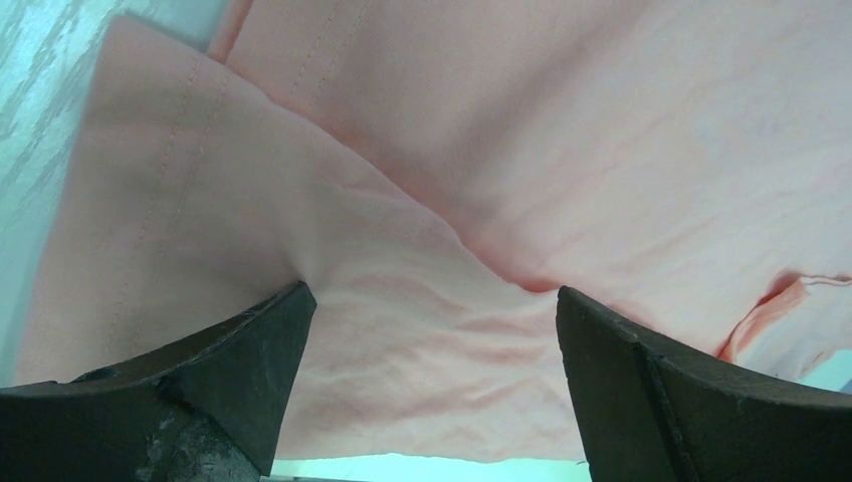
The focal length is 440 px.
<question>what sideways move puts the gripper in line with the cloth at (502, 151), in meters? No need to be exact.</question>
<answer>The left/right gap between the gripper fingers and the cloth at (502, 151) measures 0.03 m right.</answer>
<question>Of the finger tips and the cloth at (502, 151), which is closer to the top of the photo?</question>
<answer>The cloth at (502, 151) is closer to the top edge than the finger tips.</answer>
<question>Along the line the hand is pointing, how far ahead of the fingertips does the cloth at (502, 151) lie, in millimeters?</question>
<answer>Along the tool axis, the cloth at (502, 151) sits beyond the tool tip by 47 mm.</answer>
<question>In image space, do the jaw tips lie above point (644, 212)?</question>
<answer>No.</answer>
